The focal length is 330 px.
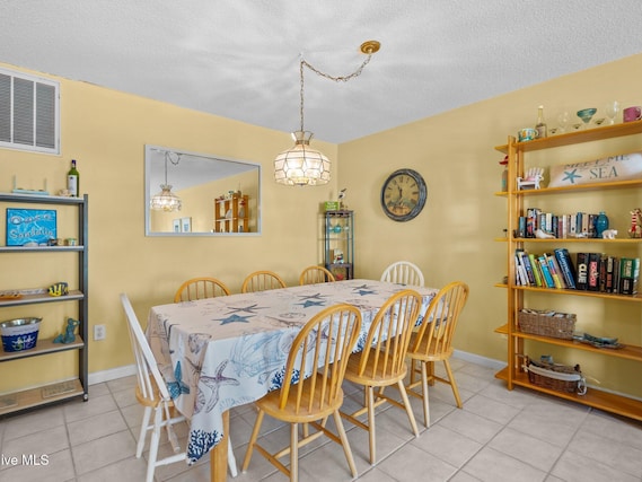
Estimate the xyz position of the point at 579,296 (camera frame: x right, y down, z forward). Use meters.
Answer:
(1.96, 0.42, 2.63)

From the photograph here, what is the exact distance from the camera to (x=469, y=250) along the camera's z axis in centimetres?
324

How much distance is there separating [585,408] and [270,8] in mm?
3279

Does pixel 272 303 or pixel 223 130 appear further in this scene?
pixel 223 130

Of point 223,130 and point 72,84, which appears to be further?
point 223,130

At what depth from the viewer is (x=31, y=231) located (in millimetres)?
2346

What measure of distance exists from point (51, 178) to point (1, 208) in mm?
370

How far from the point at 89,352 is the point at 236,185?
199 cm

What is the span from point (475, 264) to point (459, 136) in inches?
49.1

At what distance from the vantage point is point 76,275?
101 inches

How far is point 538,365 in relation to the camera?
260 cm

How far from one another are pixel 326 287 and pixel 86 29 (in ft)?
7.83

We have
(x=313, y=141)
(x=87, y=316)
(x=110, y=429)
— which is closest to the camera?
(x=110, y=429)

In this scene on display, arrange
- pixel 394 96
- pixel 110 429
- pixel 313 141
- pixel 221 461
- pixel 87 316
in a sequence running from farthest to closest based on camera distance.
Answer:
pixel 313 141
pixel 394 96
pixel 87 316
pixel 110 429
pixel 221 461

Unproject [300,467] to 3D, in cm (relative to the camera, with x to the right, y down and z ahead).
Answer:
(-11, 118, 173)

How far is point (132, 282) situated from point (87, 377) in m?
0.79

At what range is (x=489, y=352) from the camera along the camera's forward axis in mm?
3141

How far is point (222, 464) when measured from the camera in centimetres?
144

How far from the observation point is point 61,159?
2492 millimetres

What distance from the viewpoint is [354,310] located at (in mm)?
1508

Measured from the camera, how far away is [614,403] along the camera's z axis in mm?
2315

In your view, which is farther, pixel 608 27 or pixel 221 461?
pixel 608 27

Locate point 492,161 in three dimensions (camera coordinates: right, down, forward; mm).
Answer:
(1543, -714, 3081)
